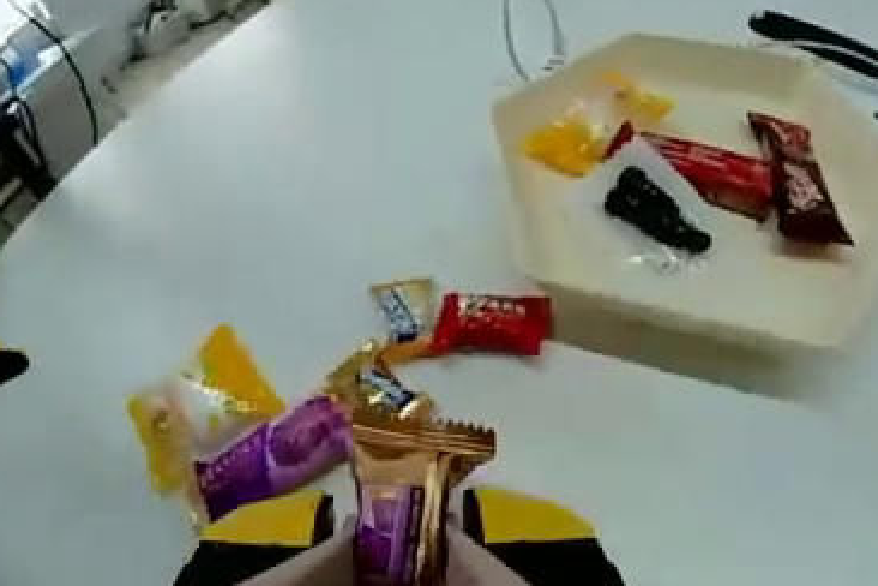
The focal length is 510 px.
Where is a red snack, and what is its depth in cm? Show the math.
Location: (473, 323)
Opposite edges: (437, 324), (550, 324)
Span in the image = 550 - 437 = 113 px
True span: about 4.4 cm
Depth = focal length * true span / span in the image = 510 * 4.4 / 113 = 19.9 cm
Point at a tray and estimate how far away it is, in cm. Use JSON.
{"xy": [761, 294], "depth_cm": 16.2}
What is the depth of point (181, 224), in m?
0.327
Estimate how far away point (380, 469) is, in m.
0.121
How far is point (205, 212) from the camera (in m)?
0.327
